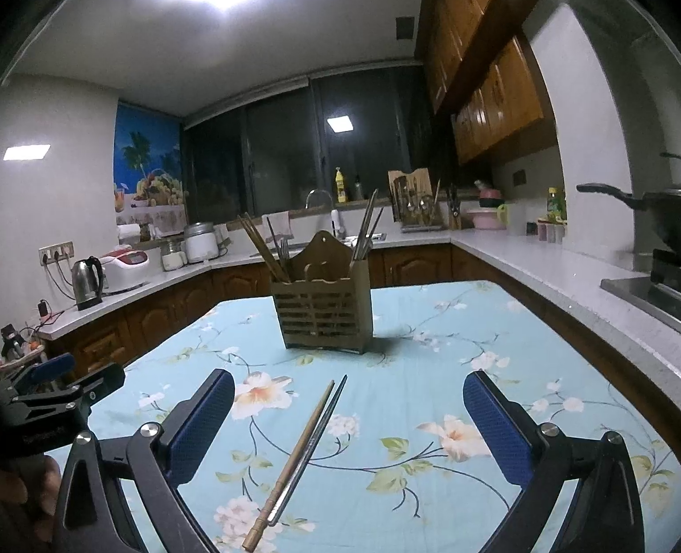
Question: Need depth of the slatted wooden utensil holder at (326, 314) from the camera. Report lengths in cm.
Answer: about 41.7 cm

Question: Quick one: pixel (335, 329) nearer the lens than the kitchen counter at (542, 265)?
Answer: yes

Question: depth of pixel (575, 379)
Report lengths in cm.
Answer: about 22.2 cm

Question: Is pixel (332, 106) nearer the camera than pixel (144, 230), or is it the reverse?
Answer: pixel (144, 230)

Question: Next, the distance between the slatted wooden utensil holder at (326, 314) and the kitchen counter at (542, 265). Report lengths in cm.
Answer: about 54.2 cm

Question: How far would I have to move to get from pixel (268, 140) to pixel (335, 329) in a straight line in cm?
Answer: about 222.2 cm

Question: dist pixel (332, 106) to pixel (253, 174) in cm?
Answer: about 89.2 cm

Question: Give me the range from the camera to pixel (300, 411). Report lengths in cm.
Answer: about 28.4 cm

